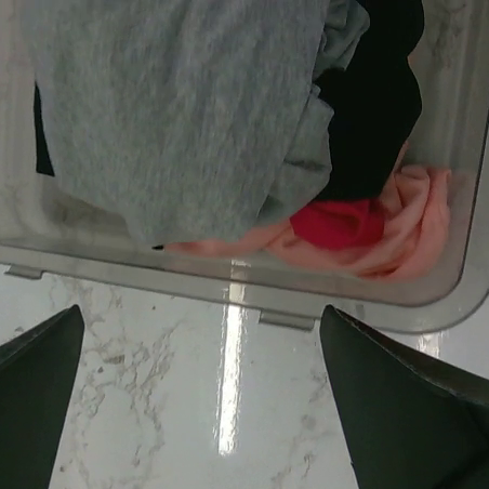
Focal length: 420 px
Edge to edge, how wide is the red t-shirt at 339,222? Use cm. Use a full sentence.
The true width of the red t-shirt at 339,222 is 3.2 cm.
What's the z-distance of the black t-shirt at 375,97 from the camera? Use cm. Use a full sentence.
The depth of the black t-shirt at 375,97 is 25.5 cm.
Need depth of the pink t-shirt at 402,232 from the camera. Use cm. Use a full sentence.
Measured from the camera, the pink t-shirt at 402,232 is 27.0 cm away.
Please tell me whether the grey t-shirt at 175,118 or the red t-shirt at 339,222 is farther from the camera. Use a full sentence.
Comparing the grey t-shirt at 175,118 with the red t-shirt at 339,222, the object at greater depth is the red t-shirt.
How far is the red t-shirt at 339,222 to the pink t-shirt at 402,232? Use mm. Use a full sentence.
The segment joining the red t-shirt at 339,222 and the pink t-shirt at 402,232 has a length of 42 mm.
